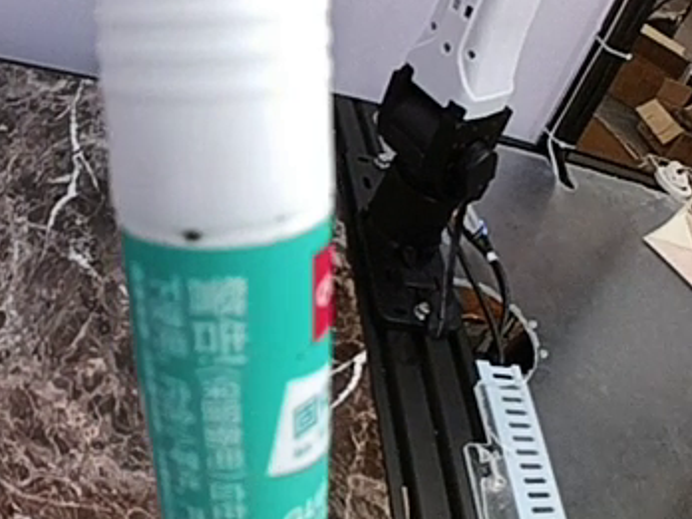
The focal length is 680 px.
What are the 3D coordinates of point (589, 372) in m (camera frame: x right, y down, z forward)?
(0.199, 0.094, 0.531)

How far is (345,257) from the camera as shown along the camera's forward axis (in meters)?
0.526

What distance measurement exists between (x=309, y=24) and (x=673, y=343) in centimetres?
64.8

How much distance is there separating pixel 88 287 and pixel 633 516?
1.326 ft

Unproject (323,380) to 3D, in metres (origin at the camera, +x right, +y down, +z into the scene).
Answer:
(-0.002, 0.012, 0.065)

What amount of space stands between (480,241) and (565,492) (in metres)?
0.223

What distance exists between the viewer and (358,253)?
0.530 m

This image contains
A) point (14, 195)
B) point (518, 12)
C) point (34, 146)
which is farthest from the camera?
point (34, 146)

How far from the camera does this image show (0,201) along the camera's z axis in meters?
0.428

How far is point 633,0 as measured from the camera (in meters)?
0.651

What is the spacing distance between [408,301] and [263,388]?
44.5 cm

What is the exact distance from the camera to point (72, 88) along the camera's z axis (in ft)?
1.808

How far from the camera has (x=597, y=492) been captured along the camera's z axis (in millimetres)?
441

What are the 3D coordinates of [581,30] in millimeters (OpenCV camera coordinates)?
(264, -240, 690)

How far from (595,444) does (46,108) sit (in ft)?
1.668

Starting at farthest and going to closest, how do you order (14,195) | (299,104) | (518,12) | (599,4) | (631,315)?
1. (599,4)
2. (631,315)
3. (14,195)
4. (518,12)
5. (299,104)

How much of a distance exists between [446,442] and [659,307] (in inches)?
13.06

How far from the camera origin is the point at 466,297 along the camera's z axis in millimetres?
540

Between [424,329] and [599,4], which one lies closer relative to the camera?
[424,329]

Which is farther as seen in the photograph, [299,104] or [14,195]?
[14,195]

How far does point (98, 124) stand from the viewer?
529 mm

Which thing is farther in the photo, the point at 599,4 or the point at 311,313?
the point at 599,4

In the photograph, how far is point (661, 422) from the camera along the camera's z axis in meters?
0.519
